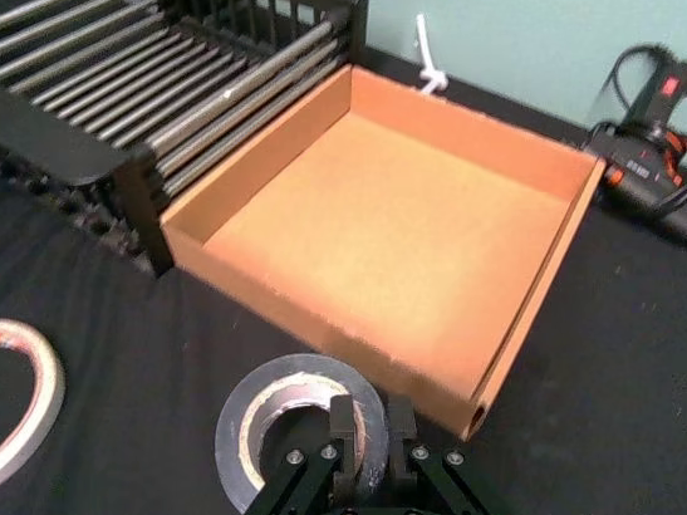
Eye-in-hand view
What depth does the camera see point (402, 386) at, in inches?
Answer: Depth: 9.4 inches.
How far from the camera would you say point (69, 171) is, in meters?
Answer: Somewhere near 0.232 meters.
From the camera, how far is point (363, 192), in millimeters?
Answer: Depth: 347 millimeters.
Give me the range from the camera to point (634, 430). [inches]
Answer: About 9.5 inches.
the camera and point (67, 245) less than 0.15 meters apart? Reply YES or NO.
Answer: NO
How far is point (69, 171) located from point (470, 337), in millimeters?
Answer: Around 220 millimeters, point to point.
